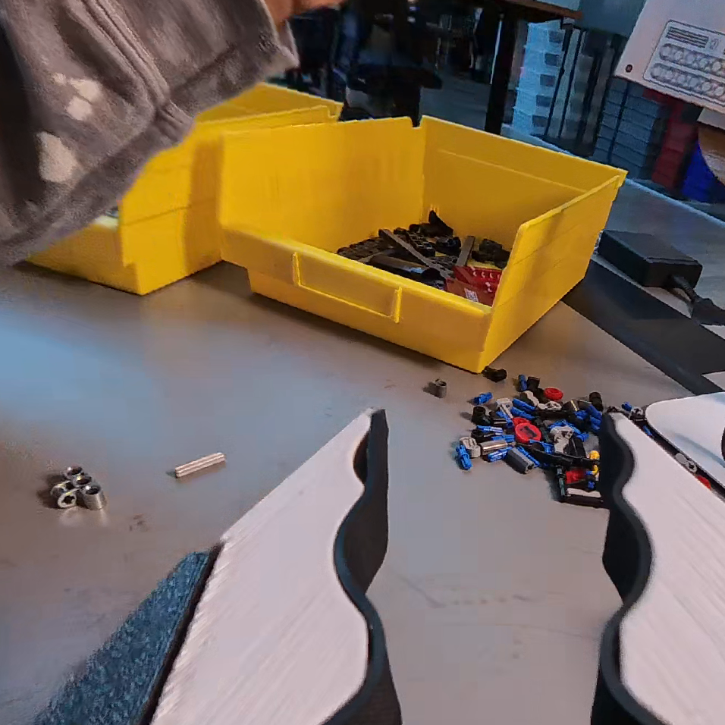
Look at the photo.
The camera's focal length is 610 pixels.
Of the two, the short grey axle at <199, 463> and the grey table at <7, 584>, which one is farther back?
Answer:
The short grey axle, by depth.
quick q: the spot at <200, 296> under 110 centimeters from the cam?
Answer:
yes
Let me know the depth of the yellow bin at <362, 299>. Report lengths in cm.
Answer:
42 centimeters or so.
